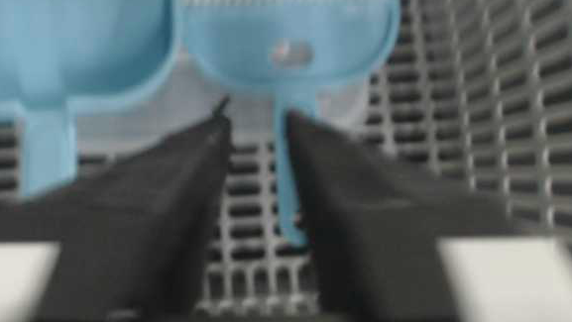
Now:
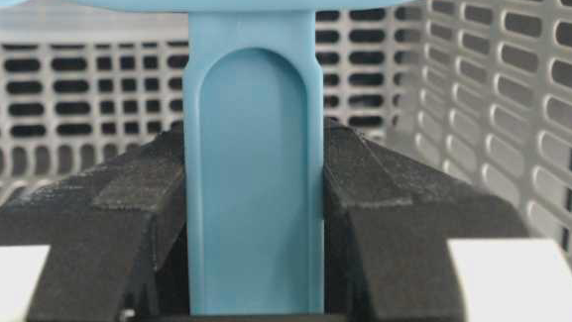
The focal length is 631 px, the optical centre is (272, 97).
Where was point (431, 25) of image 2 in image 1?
[472, 133]
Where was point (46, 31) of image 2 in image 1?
[123, 139]
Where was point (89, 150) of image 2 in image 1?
hidden
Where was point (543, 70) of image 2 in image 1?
out of view
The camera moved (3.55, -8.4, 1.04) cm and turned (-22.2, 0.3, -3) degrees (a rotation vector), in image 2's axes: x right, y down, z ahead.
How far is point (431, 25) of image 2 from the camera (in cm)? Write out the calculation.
Same point in image 1: (472, 133)
Lens distortion: small
Without the rotation = (472, 133) rotated by (22.2, -0.3, 3) degrees = (483, -108)
Disparity in y = -108 - 25 = -133 px
Pixels from centre = -108 - 97 = -205 px
Depth = (focal length * move down - pixels from centre * move ahead) / disparity = (631 * (-8.4) - (-205) * 1.04) / (-133) = (-5300.4 - (-213.2)) / (-133) = -5087.2 / (-133) = 38.2 cm
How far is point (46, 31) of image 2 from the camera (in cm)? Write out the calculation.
Same point in image 1: (123, 139)
Lens distortion: small
Without the rotation = (123, 139) rotated by (22.2, -0.3, 3) degrees = (116, -122)
Disparity in y = -122 - 31 = -153 px
Pixels from centre = -122 - 97 = -219 px
Depth = (focal length * move down - pixels from centre * move ahead) / disparity = (631 * (-8.4) - (-219) * 1.04) / (-153) = (-5300.4 - (-227.76)) / (-153) = -5072.64 / (-153) = 33.2 cm
